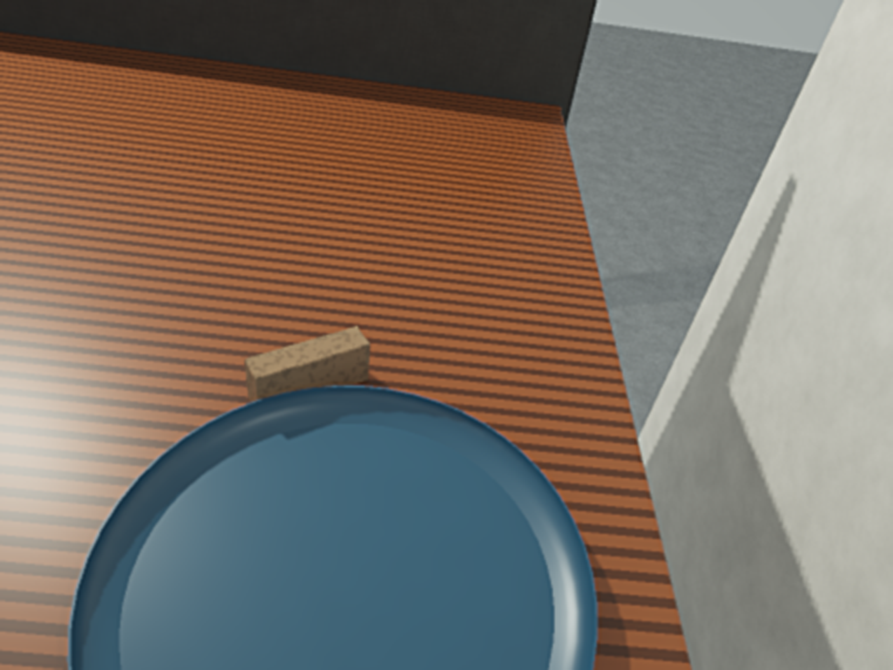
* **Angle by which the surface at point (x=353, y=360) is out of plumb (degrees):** 1
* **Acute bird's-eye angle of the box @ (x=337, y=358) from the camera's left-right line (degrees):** 32
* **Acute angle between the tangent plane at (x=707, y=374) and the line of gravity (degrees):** 0
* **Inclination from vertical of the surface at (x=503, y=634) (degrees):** 90
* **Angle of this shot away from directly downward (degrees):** 49
